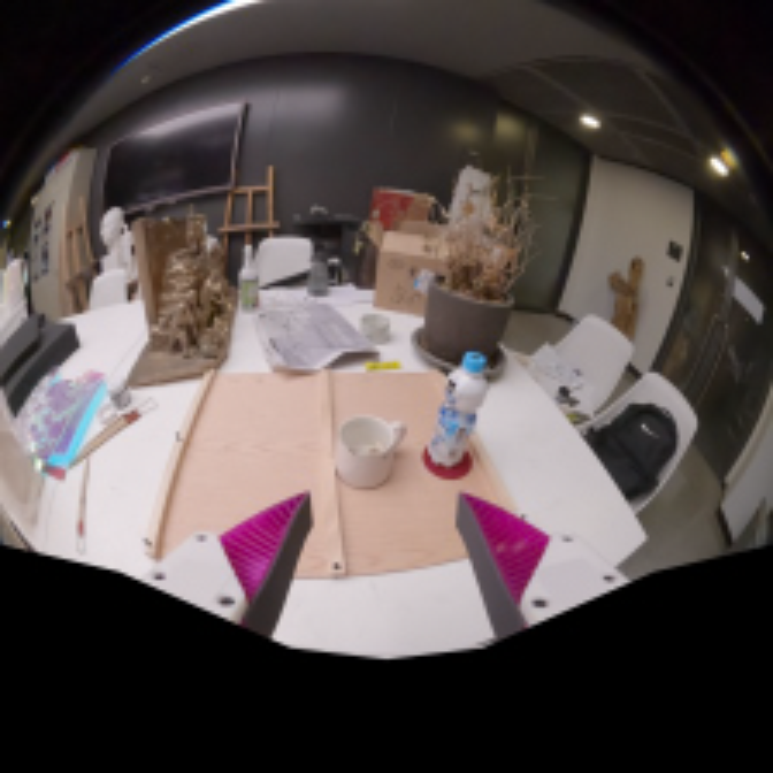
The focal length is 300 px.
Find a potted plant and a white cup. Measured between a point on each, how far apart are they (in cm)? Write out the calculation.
Potted plant: at (488, 239), depth ≈ 67.9 cm
White cup: at (364, 464), depth ≈ 41.2 cm
Difference in the image plane ≈ 56.3 cm
Depth difference = 67.9 - 41.2 = 26.7 cm
Total distance = sqrt(difference in the image plane^2 + depth difference^2) = sqrt(56.3^2 + 26.7^2) = 62.3 cm
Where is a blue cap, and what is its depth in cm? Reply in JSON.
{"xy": [474, 364], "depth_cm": 39.3}
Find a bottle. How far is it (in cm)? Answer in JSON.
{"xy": [464, 391], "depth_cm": 40.5}
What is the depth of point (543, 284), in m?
3.528
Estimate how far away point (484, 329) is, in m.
0.681
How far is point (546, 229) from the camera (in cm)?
302.8
